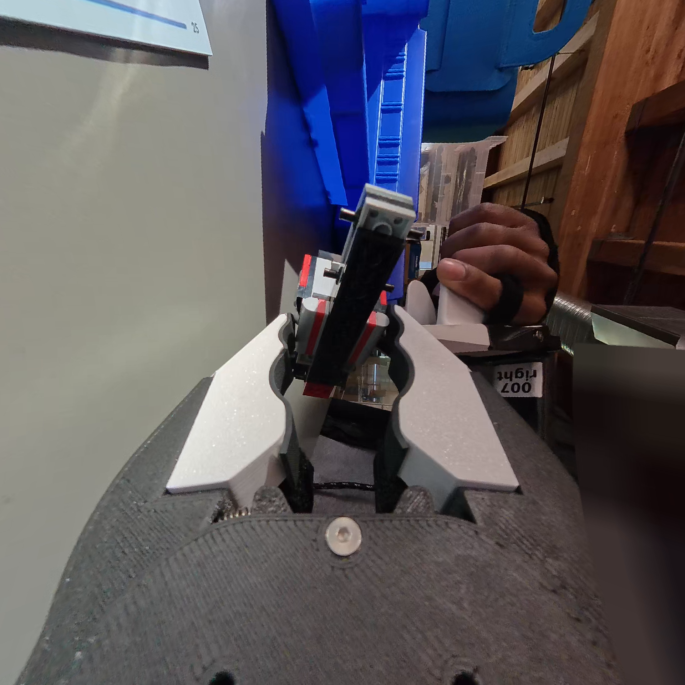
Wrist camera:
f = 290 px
Operator: Guess how far the point at 649,256 is from the lens.
Robot: approximately 99.6 in
Operator: Which one is more distant from the lens: the point at 147,185 or the point at 9,498?
Robot: the point at 147,185
Operator: Where along the depth axis is the point at 228,227, counting from the camera?
Robot: approximately 5.1 in
Operator: What is the depth value of the point at 275,439?
Robot: approximately 2.8 in
